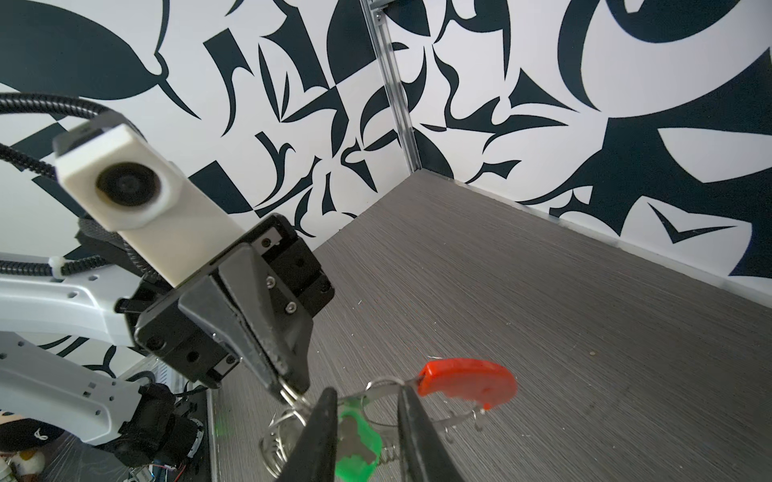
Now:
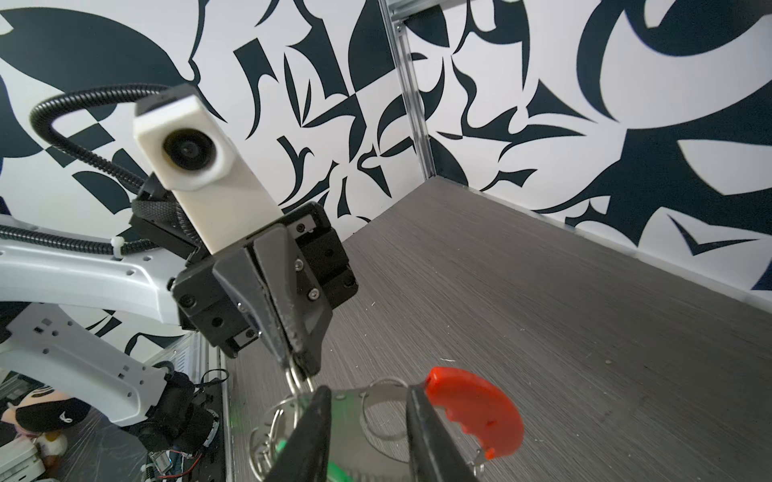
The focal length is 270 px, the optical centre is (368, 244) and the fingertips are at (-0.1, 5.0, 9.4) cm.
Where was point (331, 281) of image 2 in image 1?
[307, 290]
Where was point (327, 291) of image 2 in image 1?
[304, 301]
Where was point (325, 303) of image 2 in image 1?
[304, 313]
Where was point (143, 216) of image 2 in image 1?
[91, 235]
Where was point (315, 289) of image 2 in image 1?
[292, 302]
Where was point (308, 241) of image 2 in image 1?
[276, 255]
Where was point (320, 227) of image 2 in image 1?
[286, 238]
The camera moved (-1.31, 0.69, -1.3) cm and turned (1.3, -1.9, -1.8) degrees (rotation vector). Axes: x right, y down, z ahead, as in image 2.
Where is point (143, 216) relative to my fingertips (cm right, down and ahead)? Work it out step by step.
Match in image 1: (91, 235)
Lens distortion: small
Corrected for the turn = (91, 235) rotated by (-1.3, 1.9, 1.8) degrees = (109, 233)
Parallax in x = 109 − 143 = -34 px
Pixels from centre = 109 − 368 = -259 px
Depth = (focal length × move right − pixels from centre × move ahead) / parallax = (270 × (-1.31) − (-259) × (-1.3)) / (-34) = (-353.7 − 336.7) / (-34) = -690.4 / (-34) = 20.3 cm
Right of the camera = (x − centre x) × depth / focal length = (143 − 368) × 20.3 / 270 = -16.9 cm
Down from the camera = (y − centre y) × depth / focal length = (216 − 244) × 20.3 / 270 = -2.1 cm
Offset = (right, down, depth) − fingertips = (-16.9, -2.1, 20.3) − (-0.1, 5.0, 9.4) = (-16.8, -7.1, 10.9) cm
Between the fingers? no
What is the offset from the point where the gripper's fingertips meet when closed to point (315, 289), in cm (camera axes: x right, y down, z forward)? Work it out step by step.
Match in image 1: (292, 302)
Lens distortion: small
Corrected for the turn = (292, 302) rotated by (-1.3, 1.9, 1.8) degrees = (299, 306)
Parallax in y = 306 − 289 = 17 px
Pixels from centre = 306 − 244 = 62 px
Depth = (focal length × move down − pixels from centre × move ahead) / parallax = (270 × 0.69 − 62 × (-1.3)) / 17 = (186.3 − (-80.6)) / 17 = 266.9 / 17 = 15.7 cm
Right of the camera = (x − centre x) × depth / focal length = (315 − 368) × 15.7 / 270 = -3.1 cm
Down from the camera = (y − centre y) × depth / focal length = (289 − 244) × 15.7 / 270 = 2.6 cm
Offset = (right, down, depth) − fingertips = (-3.1, 2.6, 15.7) − (-0.1, 5.0, 9.4) = (-3.0, -2.4, 6.3) cm
Between the fingers? no
